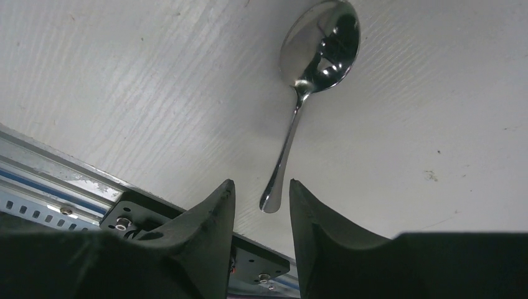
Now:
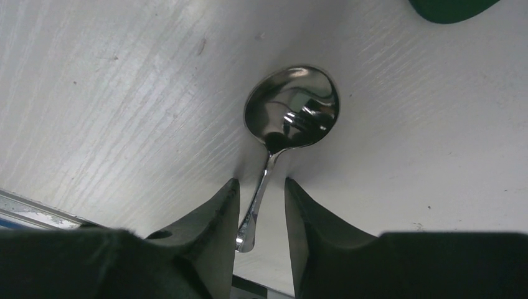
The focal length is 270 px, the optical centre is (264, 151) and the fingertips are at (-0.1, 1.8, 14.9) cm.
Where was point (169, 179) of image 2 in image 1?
[209, 132]
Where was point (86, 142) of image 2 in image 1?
[142, 98]
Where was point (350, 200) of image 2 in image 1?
[368, 147]
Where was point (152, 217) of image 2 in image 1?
[190, 176]
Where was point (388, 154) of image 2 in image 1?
[399, 94]
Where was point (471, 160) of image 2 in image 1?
[472, 98]
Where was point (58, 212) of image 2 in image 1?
[104, 179]
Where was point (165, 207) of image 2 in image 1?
[202, 165]
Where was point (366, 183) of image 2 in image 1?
[382, 126]
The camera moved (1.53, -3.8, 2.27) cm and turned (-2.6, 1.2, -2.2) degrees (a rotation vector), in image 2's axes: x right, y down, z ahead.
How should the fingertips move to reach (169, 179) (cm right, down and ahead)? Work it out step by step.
Same point in image 1: (209, 132)
Lens distortion: small
Corrected for the turn = (209, 132) rotated by (2.6, -1.2, 2.2) degrees = (204, 117)
Parallax in y = 117 - 179 = -62 px
Pixels from centre = 117 - 151 = -34 px
Depth = (focal length * move down - pixels from centre * move ahead) / parallax = (270 * (-3.8) - (-34) * 2.27) / (-62) = (-1026 - (-77.18)) / (-62) = -948.82 / (-62) = 15.3 cm
Right of the camera = (x - centre x) * depth / focal length = (169 - 264) * 15.3 / 270 = -5.4 cm
Down from the camera = (y - centre y) * depth / focal length = (179 - 151) * 15.3 / 270 = 1.6 cm
Offset = (right, down, depth) - fingertips = (-5.4, 1.6, 15.3) - (-0.1, 1.8, 14.9) = (-5.3, -0.2, 0.4) cm
Is that point where the fingertips would close? no
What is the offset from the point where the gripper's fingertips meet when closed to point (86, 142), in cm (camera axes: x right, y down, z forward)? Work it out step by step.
Same point in image 1: (142, 98)
Lens distortion: small
Corrected for the turn = (142, 98) rotated by (2.6, -1.2, 2.2) degrees = (136, 80)
Parallax in y = 80 - 142 = -62 px
Pixels from centre = 80 - 151 = -71 px
Depth = (focal length * move down - pixels from centre * move ahead) / parallax = (270 * (-3.8) - (-71) * 2.27) / (-62) = (-1026 - (-161.17)) / (-62) = -864.83 / (-62) = 13.9 cm
Right of the camera ~ -9.3 cm
Down from the camera ~ -0.5 cm
Offset = (right, down, depth) - fingertips = (-9.3, -0.5, 13.9) - (-0.1, 1.8, 14.9) = (-9.2, -2.3, -1.0) cm
Is that point where the fingertips would close? no
